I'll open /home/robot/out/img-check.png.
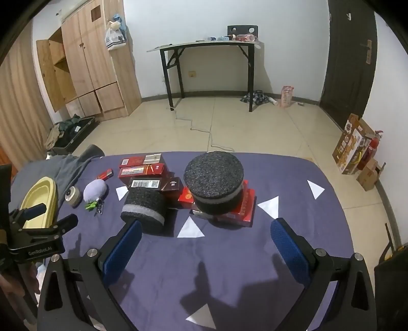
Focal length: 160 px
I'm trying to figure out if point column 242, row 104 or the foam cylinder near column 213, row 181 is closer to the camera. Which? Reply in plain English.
The foam cylinder near column 213, row 181 is closest.
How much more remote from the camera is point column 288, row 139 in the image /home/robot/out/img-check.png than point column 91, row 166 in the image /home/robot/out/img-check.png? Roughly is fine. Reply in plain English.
About 0.8 meters.
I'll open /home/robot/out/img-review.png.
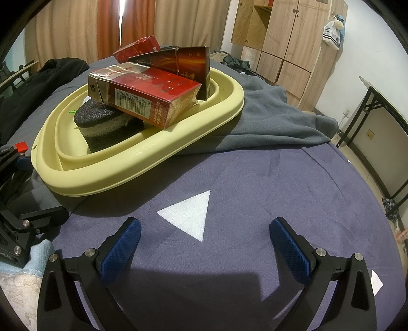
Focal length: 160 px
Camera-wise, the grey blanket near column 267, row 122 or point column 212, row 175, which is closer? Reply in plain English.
Point column 212, row 175 is the nearer one.
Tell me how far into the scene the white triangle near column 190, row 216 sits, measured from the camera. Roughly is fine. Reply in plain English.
Maybe 0.1 meters.
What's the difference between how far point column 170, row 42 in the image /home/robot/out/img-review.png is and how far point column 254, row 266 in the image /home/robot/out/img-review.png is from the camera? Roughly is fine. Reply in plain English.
It's 0.9 meters deeper.
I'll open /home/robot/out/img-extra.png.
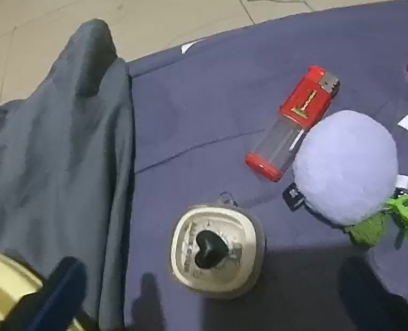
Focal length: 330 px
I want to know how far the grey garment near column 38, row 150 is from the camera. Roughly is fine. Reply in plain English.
I'd say 0.2 meters.
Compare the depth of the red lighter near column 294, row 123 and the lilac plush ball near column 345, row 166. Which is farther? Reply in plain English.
The red lighter, I'd say.
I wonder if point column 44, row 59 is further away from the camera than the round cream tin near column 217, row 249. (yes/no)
yes
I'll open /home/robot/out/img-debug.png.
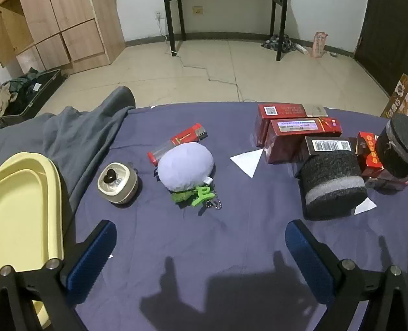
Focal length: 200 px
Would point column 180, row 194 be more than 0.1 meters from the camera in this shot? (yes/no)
yes
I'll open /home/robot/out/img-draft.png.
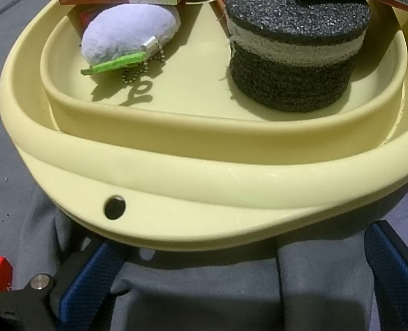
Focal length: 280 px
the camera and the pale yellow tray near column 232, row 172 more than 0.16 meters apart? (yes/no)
no
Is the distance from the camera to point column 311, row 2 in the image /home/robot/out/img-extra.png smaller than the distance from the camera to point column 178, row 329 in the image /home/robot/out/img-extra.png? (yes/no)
no
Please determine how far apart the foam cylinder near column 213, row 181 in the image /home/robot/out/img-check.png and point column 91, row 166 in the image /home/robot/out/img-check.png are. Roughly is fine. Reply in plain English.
Around 0.4 meters, point to point.
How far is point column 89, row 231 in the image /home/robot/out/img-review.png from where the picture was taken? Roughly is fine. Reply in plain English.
Roughly 0.1 meters.
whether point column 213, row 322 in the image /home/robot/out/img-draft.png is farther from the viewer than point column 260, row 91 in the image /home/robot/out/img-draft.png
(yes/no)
no
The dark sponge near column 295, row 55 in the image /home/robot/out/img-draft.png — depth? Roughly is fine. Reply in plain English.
0.1 meters from the camera.
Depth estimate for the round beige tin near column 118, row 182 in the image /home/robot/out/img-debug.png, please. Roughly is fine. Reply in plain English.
0.2 meters, roughly.
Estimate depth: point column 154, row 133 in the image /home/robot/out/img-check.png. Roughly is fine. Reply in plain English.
Estimated at 1.3 meters.
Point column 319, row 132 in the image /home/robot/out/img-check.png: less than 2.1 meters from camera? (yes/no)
yes
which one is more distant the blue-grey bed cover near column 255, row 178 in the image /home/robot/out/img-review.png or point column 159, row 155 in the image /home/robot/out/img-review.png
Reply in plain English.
the blue-grey bed cover near column 255, row 178 in the image /home/robot/out/img-review.png
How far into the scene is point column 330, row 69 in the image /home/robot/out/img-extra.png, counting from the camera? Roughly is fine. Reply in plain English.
I'd estimate 0.2 meters.
